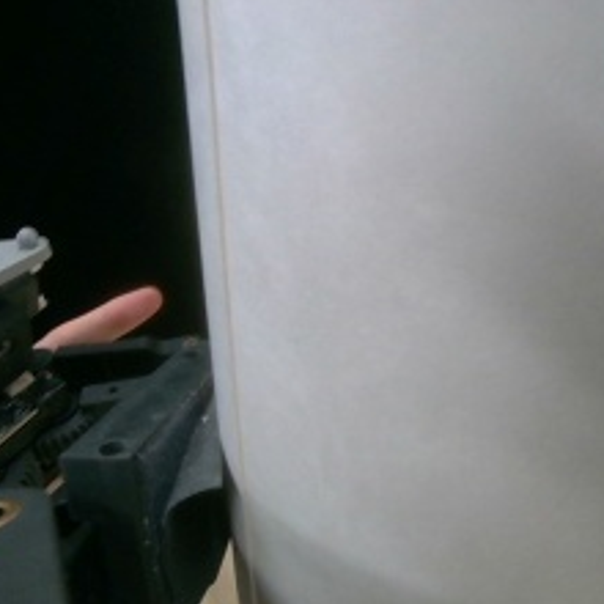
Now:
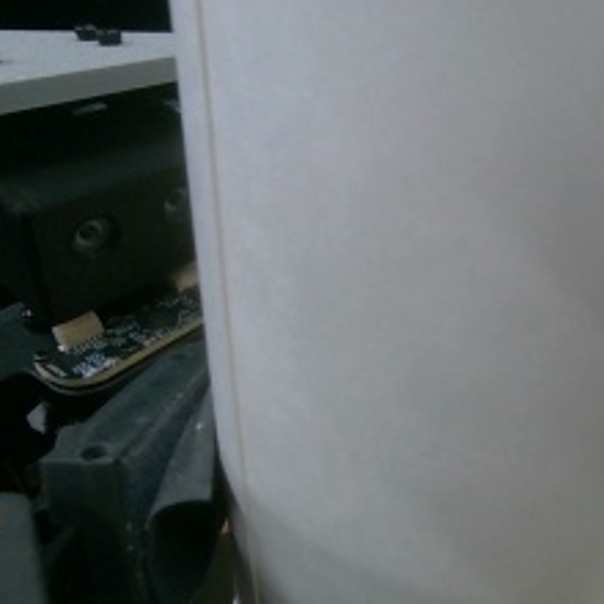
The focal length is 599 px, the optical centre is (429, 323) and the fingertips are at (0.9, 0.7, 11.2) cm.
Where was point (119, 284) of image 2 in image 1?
out of view
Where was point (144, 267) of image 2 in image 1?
out of view
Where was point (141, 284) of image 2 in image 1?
out of view
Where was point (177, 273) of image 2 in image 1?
[9, 386]
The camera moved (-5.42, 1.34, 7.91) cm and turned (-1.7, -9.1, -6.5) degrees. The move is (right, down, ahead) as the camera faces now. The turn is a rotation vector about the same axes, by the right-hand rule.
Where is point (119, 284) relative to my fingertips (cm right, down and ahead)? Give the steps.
Same point in image 1: out of view, so can't triangulate
Estimated depth ≈ 12.9 cm
Right of the camera = (x - centre x) × depth / focal length = (119 - 429) × 12.9 / 599 = -6.7 cm
Down from the camera = (y - centre y) × depth / focal length = (284 - 323) × 12.9 / 599 = -0.8 cm
Offset = (right, down, depth) - fingertips = (-6.7, -0.8, 12.9) - (0.9, 0.7, 11.2) = (-7.6, -1.5, 1.7) cm
Between the fingers? no
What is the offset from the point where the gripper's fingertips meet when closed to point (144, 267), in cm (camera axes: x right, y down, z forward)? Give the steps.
Same point in image 1: out of view, so can't triangulate
Estimated depth ≈ 13.2 cm
Right of the camera = (x - centre x) × depth / focal length = (144 - 429) × 13.2 / 599 = -6.3 cm
Down from the camera = (y - centre y) × depth / focal length = (267 - 323) × 13.2 / 599 = -1.2 cm
Offset = (right, down, depth) - fingertips = (-6.3, -1.2, 13.2) - (0.9, 0.7, 11.2) = (-7.2, -1.9, 2.0) cm
Between the fingers? no
